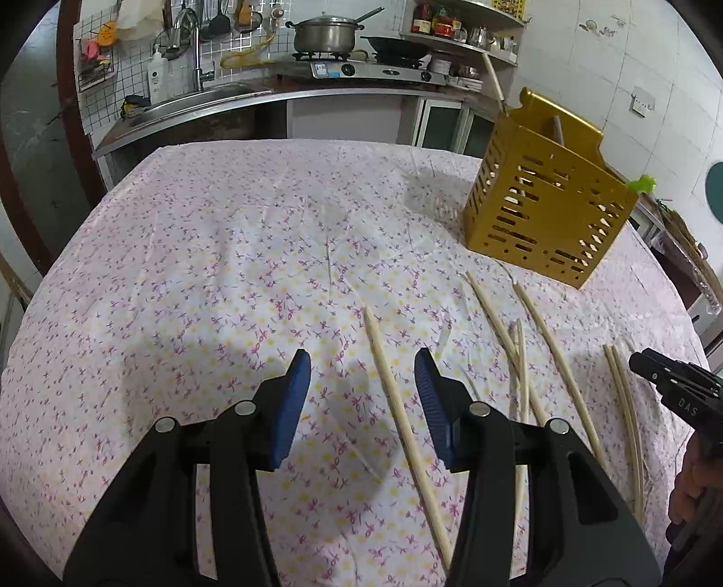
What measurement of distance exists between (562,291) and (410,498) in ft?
0.79

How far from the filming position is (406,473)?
0.410 ft

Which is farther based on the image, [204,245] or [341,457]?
[204,245]

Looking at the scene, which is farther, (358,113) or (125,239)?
(358,113)

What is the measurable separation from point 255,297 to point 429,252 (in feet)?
0.49

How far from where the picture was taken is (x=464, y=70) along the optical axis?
1.32 metres

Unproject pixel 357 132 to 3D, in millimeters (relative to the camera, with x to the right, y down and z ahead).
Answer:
(-16, -633, 1007)

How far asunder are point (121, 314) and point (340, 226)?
0.21 meters

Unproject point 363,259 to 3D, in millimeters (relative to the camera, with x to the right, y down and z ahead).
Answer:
(2, -23, 224)

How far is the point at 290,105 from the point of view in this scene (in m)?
0.73

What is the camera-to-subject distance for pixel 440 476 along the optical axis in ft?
0.41

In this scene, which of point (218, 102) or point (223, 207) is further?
point (218, 102)

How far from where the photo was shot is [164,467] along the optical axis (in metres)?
0.05

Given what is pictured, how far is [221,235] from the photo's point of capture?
0.736ft

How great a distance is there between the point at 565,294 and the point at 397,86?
1.06m

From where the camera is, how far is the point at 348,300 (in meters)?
0.20

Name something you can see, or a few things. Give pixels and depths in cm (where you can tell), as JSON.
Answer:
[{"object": "pot", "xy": [326, 35]}, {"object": "yellow slotted utensil holder", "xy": [547, 216], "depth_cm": 20.6}, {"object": "flowered tablecloth", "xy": [225, 252], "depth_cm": 21.1}, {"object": "sink", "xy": [190, 99], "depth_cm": 73.7}]

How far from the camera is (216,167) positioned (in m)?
0.31
